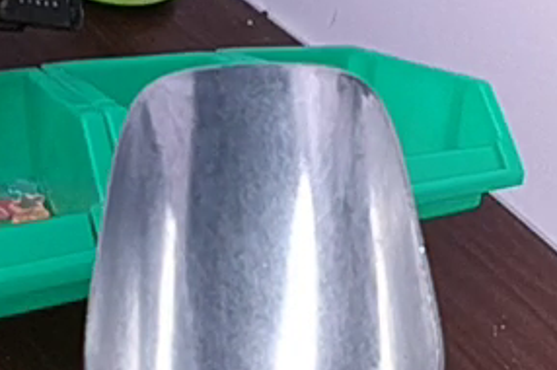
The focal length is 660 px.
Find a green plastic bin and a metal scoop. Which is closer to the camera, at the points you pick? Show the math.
Green plastic bin: at (34, 131), depth ≈ 37.2 cm
Metal scoop: at (267, 335), depth ≈ 9.4 cm
Compare the depths: 9.4 < 37.2
Closer to the camera: metal scoop
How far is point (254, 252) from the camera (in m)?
0.100
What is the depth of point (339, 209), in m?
0.104
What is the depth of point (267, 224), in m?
0.102
